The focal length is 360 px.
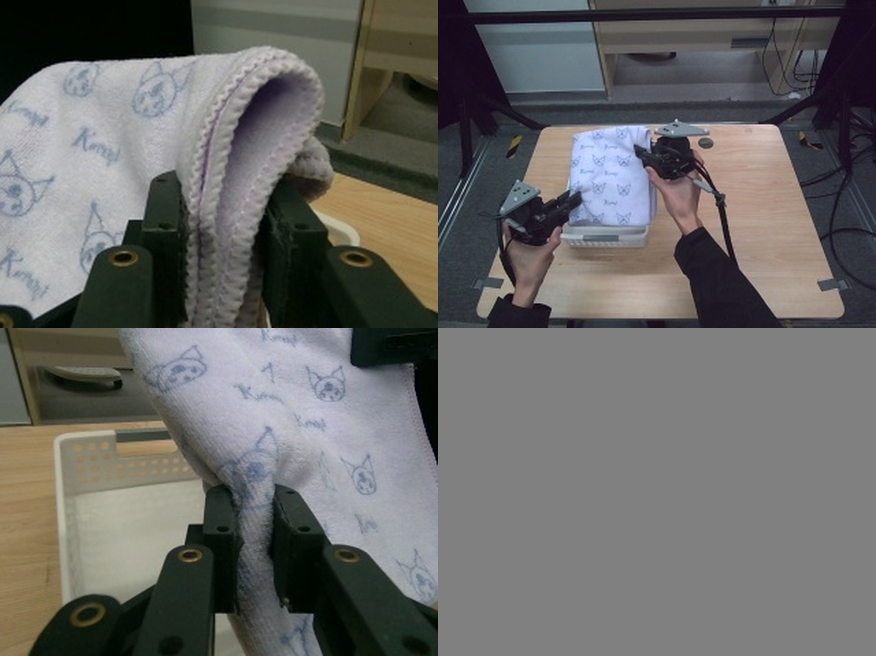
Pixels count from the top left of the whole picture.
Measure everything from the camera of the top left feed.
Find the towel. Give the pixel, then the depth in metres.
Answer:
[26, 185], 0.136 metres

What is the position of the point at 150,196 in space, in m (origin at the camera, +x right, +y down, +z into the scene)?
(-0.017, 0.008, 0.087)

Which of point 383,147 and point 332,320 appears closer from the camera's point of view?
point 332,320

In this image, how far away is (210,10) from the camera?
57.14 inches

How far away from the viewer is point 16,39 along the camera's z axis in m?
0.81

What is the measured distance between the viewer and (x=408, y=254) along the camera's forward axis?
1.247 ft

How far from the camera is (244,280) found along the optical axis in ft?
0.28

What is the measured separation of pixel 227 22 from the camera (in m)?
1.45

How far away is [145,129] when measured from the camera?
128 mm

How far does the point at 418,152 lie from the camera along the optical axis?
1.40 meters

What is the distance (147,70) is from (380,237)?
13.60 inches

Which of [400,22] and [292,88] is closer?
[292,88]

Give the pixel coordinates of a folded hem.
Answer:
[234, 195]

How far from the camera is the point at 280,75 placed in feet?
0.28

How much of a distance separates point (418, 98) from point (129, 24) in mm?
1302

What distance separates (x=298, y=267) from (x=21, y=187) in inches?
4.40

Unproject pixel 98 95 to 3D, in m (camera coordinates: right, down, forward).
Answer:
(-0.053, -0.030, 0.156)

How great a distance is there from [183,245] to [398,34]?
1338 mm

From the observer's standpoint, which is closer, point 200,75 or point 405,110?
point 200,75
